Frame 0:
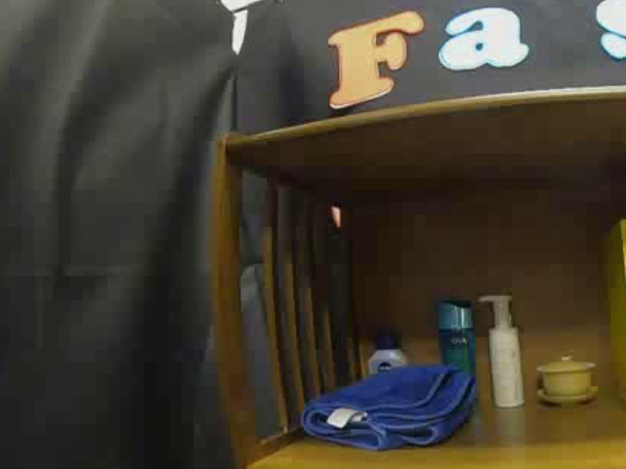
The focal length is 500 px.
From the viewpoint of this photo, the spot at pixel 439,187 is 76.2 cm away.
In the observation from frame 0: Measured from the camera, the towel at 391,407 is 55.4 cm away.
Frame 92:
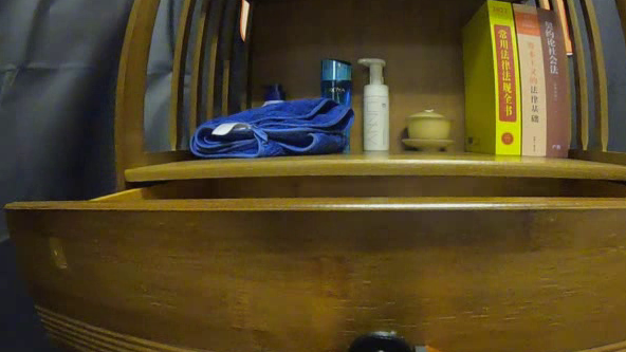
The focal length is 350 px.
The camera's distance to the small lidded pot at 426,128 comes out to 54.8 cm.
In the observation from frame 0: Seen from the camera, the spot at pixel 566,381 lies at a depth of 60.8 cm.
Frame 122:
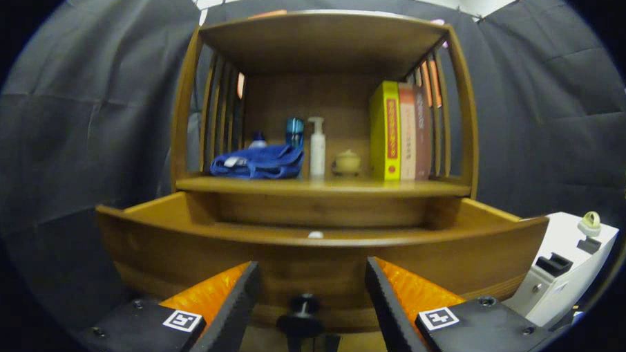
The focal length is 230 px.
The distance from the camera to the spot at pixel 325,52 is 54.8 cm.
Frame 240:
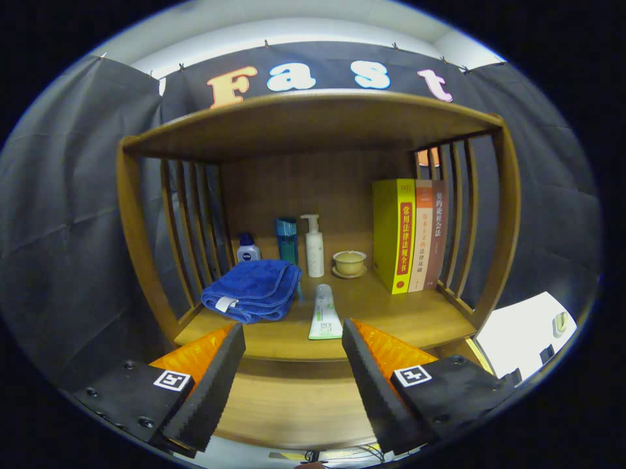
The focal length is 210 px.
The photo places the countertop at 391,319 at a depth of 33.4 cm.
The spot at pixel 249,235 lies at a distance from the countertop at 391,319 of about 41.1 cm.
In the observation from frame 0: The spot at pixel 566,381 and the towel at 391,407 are 26.8 cm apart.
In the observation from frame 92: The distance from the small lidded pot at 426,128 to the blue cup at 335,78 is 18.6 cm.
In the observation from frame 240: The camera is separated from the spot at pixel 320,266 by 54.6 cm.
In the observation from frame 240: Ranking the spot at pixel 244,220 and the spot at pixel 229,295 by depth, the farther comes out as the spot at pixel 244,220.
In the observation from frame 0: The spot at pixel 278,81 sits 152.6 cm from the camera.
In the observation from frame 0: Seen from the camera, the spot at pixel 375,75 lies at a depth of 137.0 cm.
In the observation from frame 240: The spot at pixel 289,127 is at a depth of 28.3 cm.
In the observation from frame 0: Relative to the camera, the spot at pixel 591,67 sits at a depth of 108.9 cm.
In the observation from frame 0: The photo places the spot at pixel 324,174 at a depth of 69.7 cm.
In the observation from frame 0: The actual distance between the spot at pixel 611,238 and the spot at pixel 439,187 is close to 27.9 cm.
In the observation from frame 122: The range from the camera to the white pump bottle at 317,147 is 67.3 cm.
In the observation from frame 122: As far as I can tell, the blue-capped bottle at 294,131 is 65.9 cm from the camera.
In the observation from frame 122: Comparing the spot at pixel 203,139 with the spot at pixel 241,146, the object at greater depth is the spot at pixel 241,146.
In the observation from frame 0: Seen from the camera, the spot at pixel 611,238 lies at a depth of 59.4 cm.
